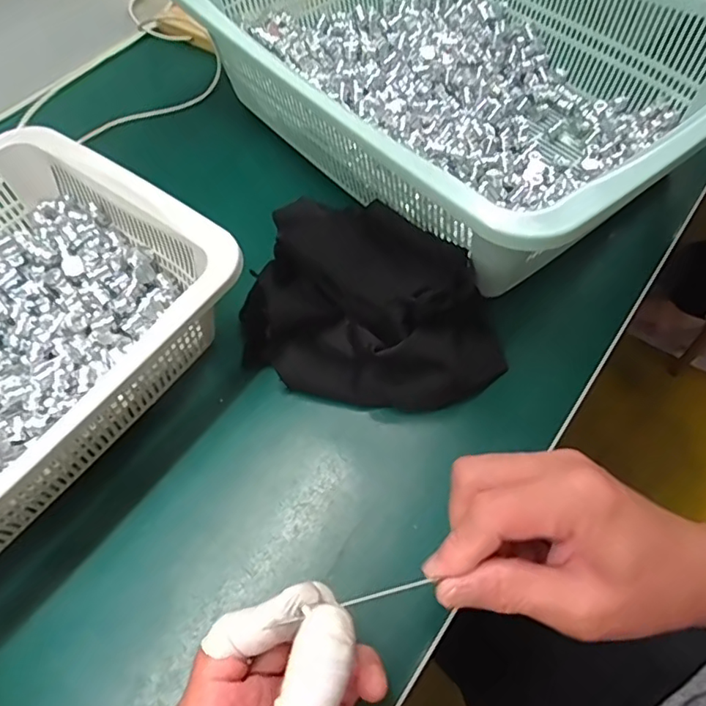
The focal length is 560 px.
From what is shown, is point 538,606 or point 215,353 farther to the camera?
point 215,353

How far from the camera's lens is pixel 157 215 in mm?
377

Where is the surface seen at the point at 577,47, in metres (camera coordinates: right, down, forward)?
(0.218, -0.296, 0.546)

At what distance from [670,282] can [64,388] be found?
5.330ft

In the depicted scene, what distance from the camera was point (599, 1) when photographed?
20.22 inches

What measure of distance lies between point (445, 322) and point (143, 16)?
0.55 metres

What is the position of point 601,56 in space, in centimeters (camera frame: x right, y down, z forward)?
(23.5, -28.1, 53.2)

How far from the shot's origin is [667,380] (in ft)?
4.55

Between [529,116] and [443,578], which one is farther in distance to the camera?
[529,116]

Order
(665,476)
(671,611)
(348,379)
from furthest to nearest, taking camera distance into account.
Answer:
1. (665,476)
2. (348,379)
3. (671,611)

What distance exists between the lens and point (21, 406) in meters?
0.34

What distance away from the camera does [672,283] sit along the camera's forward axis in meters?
1.56

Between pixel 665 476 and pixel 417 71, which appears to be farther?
pixel 665 476

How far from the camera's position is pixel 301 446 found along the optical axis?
0.38 meters

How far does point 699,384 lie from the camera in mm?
1378

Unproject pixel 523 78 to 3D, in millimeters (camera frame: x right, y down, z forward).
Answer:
(172, -277, 568)

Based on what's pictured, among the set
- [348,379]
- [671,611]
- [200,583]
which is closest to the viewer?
[671,611]

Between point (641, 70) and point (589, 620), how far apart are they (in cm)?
48.1

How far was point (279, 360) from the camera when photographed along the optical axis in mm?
387

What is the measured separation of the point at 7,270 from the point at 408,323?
0.30m

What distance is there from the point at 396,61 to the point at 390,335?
355mm

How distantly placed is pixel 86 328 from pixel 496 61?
18.31 inches

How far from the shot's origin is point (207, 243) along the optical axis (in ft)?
1.18
